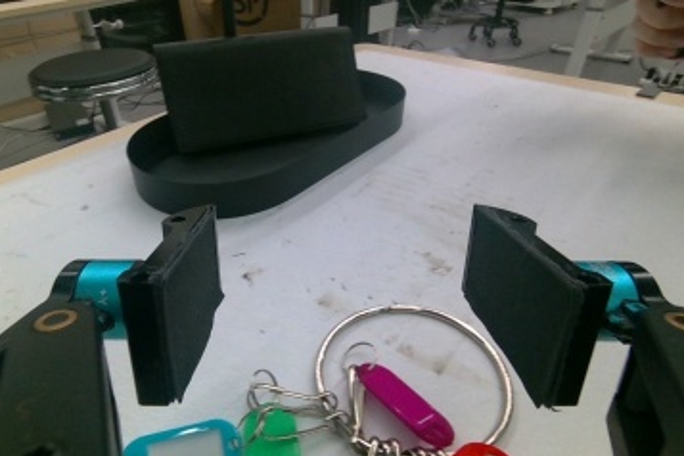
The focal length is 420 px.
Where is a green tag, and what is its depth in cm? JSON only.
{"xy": [274, 428], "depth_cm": 16.7}
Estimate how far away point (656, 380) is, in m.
0.059
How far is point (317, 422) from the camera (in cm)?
17.4
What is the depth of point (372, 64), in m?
0.616
